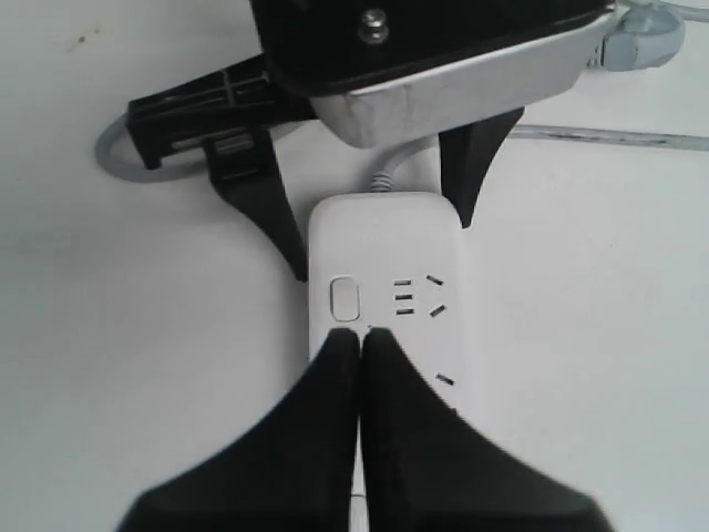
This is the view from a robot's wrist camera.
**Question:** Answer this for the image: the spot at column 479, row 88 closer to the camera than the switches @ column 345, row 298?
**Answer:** Yep.

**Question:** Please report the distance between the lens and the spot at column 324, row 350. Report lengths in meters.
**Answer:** About 0.103 m.

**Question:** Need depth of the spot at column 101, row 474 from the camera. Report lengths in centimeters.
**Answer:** About 22.5 cm.

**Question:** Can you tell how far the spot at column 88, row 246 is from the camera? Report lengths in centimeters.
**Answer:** About 26.0 cm.

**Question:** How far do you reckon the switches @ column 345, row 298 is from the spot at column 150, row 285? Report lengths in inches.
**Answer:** About 3.7 in.

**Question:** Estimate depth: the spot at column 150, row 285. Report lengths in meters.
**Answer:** About 0.254 m.

